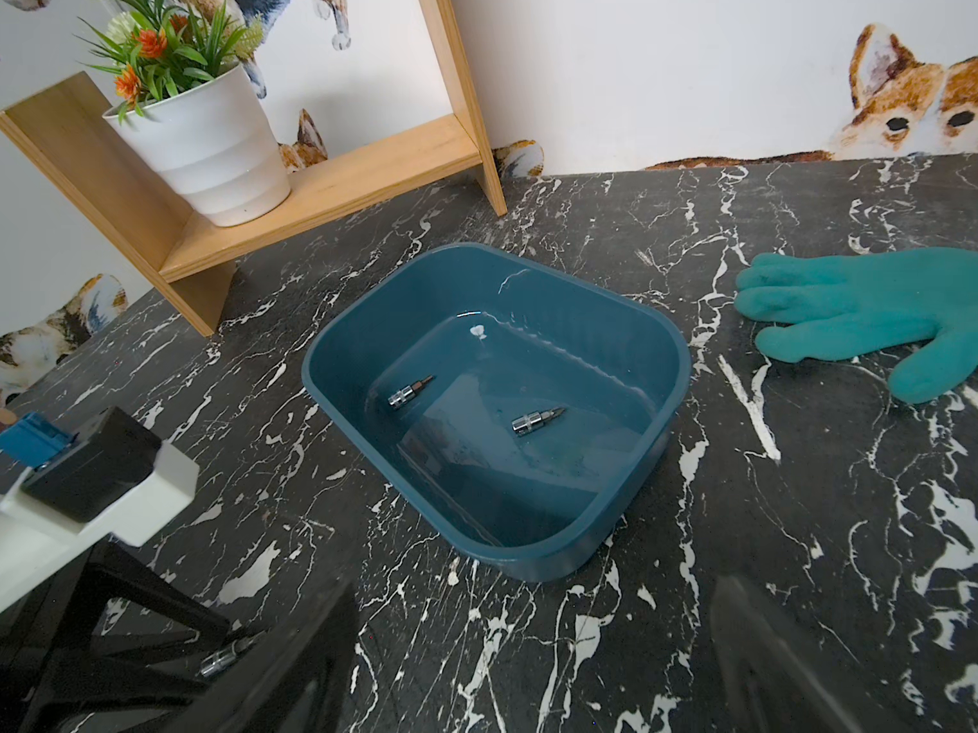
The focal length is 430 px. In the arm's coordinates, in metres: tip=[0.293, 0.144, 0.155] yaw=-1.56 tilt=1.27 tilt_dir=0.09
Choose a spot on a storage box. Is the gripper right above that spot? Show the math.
Storage box: at (524, 560)
Going straight down, the gripper lands at: (608, 716)
Gap right in the picture ≈ -0.025 m
Gap up in the picture ≈ 0.040 m
Picture right, in the arm's axes = (cos(yaw), sin(yaw)) = (cos(-1.56), sin(-1.56)) = (0.011, -1.000)
Picture up, in the arm's axes = (-sin(yaw), cos(yaw)) = (1.000, 0.011)
Move = gap right × picture right + gap up × picture up = -0.025 × (0.011, -1.000) + 0.040 × (1.000, 0.011) = (0.040, 0.025) m
Goal = tip + move = (0.293, 0.144) + (0.040, 0.025) = (0.333, 0.169) m
Distance to move = √(0.040² + 0.025²) = 0.047 m
Lined up (within 0.02 m)? 0.047 ≥ 0.02, so no
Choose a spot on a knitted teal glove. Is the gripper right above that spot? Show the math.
Knitted teal glove: at (905, 316)
Going straight down, the gripper lands at: (608, 716)
Gap right in the picture ≈ 0.210 m
Gap up in the picture ≈ 0.182 m
Picture right, in the arm's axes = (cos(yaw), sin(yaw)) = (cos(-1.56), sin(-1.56)) = (0.011, -1.000)
Picture up, in the arm's axes = (-sin(yaw), cos(yaw)) = (1.000, 0.011)
Move = gap right × picture right + gap up × picture up = 0.210 × (0.011, -1.000) + 0.182 × (1.000, 0.011) = (0.184, -0.208) m
Goal = tip + move = (0.293, 0.144) + (0.184, -0.208) = (0.477, -0.064) m
Distance to move = √(0.184² + (-0.208)²) = 0.278 m
Lined up (within 0.02 m)? 0.278 ≥ 0.02, so no
